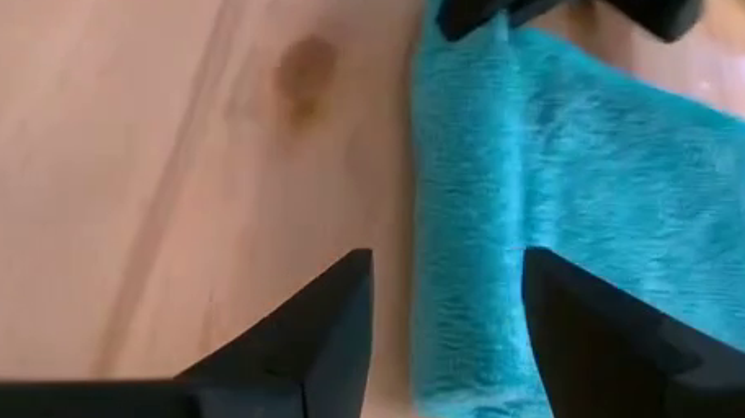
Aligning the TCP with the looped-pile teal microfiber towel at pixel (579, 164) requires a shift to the right.
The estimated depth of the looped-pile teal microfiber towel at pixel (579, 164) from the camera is 8 in.
